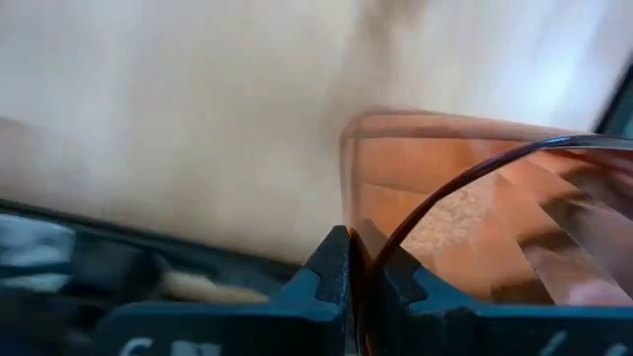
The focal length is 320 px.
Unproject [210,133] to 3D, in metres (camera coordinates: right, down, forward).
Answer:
(-0.080, -0.034, 0.233)

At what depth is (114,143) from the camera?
22.3cm

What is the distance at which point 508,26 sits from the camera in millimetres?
249

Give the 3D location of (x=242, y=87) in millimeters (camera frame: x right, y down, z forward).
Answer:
(-54, -66, 227)

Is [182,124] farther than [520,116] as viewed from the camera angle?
No

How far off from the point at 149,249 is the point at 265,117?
0.422 feet

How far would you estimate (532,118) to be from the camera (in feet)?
0.914

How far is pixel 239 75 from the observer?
224 millimetres

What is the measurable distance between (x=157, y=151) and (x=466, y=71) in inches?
9.63

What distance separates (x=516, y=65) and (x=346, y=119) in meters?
0.149

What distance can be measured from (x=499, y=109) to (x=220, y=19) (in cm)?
23.2

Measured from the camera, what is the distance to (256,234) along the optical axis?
0.265 m

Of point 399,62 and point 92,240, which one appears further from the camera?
point 399,62

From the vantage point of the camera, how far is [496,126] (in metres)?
0.273

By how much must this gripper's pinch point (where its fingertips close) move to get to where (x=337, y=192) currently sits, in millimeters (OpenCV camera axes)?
(5, -10, 157)

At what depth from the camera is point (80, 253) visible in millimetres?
198

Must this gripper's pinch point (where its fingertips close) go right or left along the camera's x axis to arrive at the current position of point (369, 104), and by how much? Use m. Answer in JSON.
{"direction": "right", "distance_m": 0.029}

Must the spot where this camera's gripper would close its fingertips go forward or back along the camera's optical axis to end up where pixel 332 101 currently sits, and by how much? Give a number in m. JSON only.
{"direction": "forward", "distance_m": 0.132}

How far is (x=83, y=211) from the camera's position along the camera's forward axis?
233 millimetres

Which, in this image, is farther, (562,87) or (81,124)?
(562,87)

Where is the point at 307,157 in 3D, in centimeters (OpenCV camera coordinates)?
(-1.0, -1.8, 25.2)

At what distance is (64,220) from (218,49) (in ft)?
0.533

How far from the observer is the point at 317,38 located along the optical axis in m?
0.226

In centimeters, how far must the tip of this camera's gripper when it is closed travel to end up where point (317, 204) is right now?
15.8

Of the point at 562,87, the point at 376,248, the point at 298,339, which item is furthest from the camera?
the point at 562,87

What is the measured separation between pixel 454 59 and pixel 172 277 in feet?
0.903

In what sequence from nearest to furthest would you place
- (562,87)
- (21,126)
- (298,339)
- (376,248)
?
(298,339) → (376,248) → (21,126) → (562,87)
